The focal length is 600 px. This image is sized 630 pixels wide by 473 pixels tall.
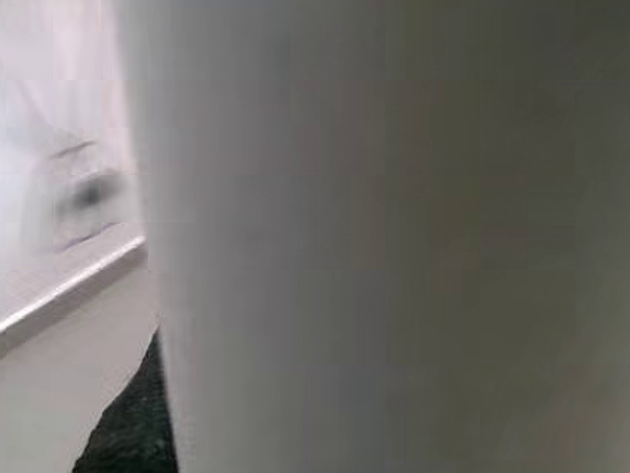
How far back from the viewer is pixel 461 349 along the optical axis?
0.163 ft

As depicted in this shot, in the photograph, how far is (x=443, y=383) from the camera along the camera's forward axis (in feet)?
0.168

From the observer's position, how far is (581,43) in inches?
1.62

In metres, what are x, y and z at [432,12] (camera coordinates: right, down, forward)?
(0.008, -0.015, 0.041)

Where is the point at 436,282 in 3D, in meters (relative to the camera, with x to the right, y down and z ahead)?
(0.009, 0.004, 0.048)

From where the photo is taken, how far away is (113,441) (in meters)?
0.066

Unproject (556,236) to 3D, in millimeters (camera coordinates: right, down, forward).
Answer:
(18, 0, 46)

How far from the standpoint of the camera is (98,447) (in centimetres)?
6.6

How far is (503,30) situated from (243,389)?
38 mm

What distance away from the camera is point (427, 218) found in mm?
46

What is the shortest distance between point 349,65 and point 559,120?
0.050 ft

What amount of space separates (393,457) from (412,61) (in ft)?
0.115

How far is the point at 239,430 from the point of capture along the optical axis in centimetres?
6.0

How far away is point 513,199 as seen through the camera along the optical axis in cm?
4.5

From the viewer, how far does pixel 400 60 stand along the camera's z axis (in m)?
0.042

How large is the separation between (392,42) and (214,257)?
2.4cm
